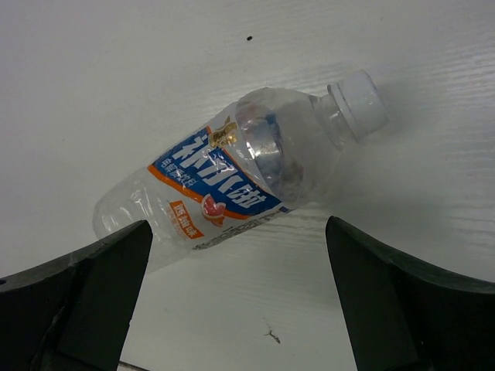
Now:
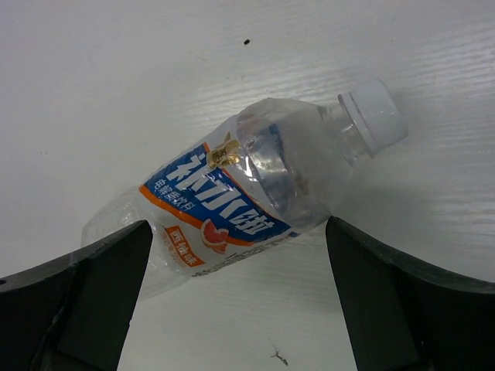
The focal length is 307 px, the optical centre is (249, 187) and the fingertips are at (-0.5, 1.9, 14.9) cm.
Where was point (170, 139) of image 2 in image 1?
[178, 126]
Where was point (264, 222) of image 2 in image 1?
[258, 196]
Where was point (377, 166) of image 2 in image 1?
[365, 153]
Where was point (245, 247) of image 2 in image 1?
[240, 221]
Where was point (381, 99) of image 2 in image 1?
[364, 88]
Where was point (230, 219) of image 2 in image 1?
[228, 194]
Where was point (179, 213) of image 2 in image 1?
[182, 189]
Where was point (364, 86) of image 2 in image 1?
[350, 77]
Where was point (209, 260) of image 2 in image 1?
[208, 232]
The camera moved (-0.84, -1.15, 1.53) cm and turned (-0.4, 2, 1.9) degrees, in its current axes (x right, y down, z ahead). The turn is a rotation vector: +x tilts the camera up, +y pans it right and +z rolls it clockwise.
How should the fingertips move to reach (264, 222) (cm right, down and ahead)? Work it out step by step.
Same point in image 1: (258, 196)
Lens distortion: small
With the camera's turn undone = (258, 196) rotated by (0.4, -2, -1.9) degrees = (248, 194)
Parallax in y = 194 - 222 = -28 px
Pixels from centre = 194 - 187 = 7 px
Depth = (focal length · move down - pixels from centre · move ahead) / parallax = (307 · (-1.15) - 7 · 1.53) / (-28) = (-353.05 - 10.71) / (-28) = -363.76 / (-28) = 13.0 cm
Right of the camera = (x - centre x) · depth / focal length = (264 - 249) · 13.0 / 307 = 0.6 cm
Down from the camera = (y - centre y) · depth / focal length = (222 - 187) · 13.0 / 307 = 1.5 cm
Offset = (right, down, depth) - fingertips = (0.6, 1.5, 13.0) - (-0.5, 1.9, 14.9) = (1.1, -0.4, -1.9) cm
Would the fingertips close on that exact spot? maybe
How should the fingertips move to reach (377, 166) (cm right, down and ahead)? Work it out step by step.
Same point in image 1: (365, 153)
Lens distortion: small
With the camera's turn undone = (365, 153) rotated by (0.4, -2, -1.9) degrees = (352, 148)
Parallax in x = 352 - 377 = -25 px
Pixels from centre = 352 - 249 = 103 px
Depth = (focal length · move right - pixels from centre · move ahead) / parallax = (307 · (-0.84) - 103 · 1.53) / (-25) = (-257.88 - 157.59) / (-25) = -415.47 / (-25) = 16.6 cm
Right of the camera = (x - centre x) · depth / focal length = (377 - 249) · 16.6 / 307 = 6.9 cm
Down from the camera = (y - centre y) · depth / focal length = (166 - 187) · 16.6 / 307 = -1.1 cm
Offset = (right, down, depth) - fingertips = (6.9, -1.1, 16.6) - (-0.5, 1.9, 14.9) = (7.4, -3.0, 1.7) cm
Would the fingertips close on that exact spot? no
